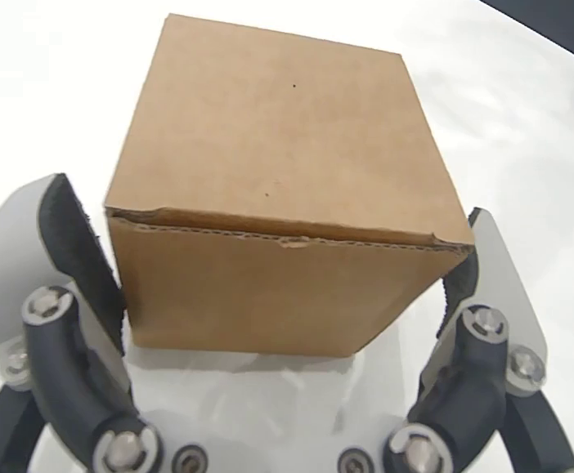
| the point at (439, 472) z-depth | 6 cm |
| sensor-to-point at (497, 439) distance | 15 cm |
| measured depth of the point at (168, 258) | 9 cm |
| farther object (the point at (511, 36) | the point at (549, 418)) | the point at (511, 36) |
